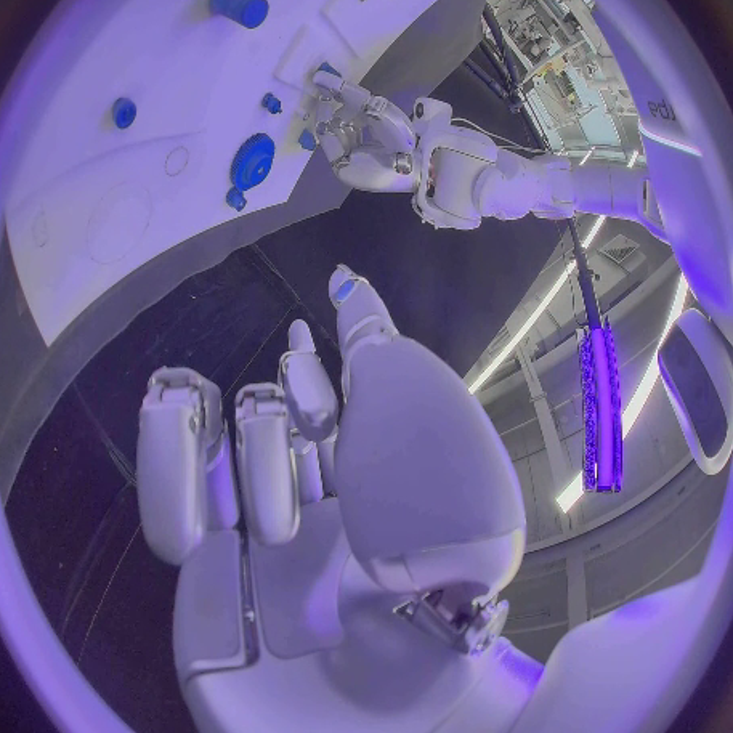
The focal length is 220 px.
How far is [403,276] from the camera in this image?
1.084m

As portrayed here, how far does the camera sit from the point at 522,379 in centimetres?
261.7

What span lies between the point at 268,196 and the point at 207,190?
0.472ft

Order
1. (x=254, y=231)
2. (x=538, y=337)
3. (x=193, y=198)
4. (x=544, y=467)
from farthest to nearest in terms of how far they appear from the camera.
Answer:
(x=538, y=337), (x=544, y=467), (x=254, y=231), (x=193, y=198)

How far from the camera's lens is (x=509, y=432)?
252.9 centimetres

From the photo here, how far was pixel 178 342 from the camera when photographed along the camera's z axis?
52.9 cm

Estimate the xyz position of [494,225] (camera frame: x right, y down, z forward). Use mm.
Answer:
(739, -646, 1017)

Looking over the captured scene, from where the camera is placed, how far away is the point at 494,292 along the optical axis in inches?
46.33

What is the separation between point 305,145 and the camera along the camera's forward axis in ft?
0.771

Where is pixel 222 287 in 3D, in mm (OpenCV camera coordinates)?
(-498, -219, 628)

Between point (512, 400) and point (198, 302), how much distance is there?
11.061ft

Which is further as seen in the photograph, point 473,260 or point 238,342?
point 473,260

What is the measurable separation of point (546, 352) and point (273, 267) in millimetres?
3630

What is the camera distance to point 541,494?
1905 mm

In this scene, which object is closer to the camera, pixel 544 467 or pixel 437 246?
pixel 437 246

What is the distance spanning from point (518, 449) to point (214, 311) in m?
3.284

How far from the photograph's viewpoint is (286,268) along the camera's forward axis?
0.821 meters

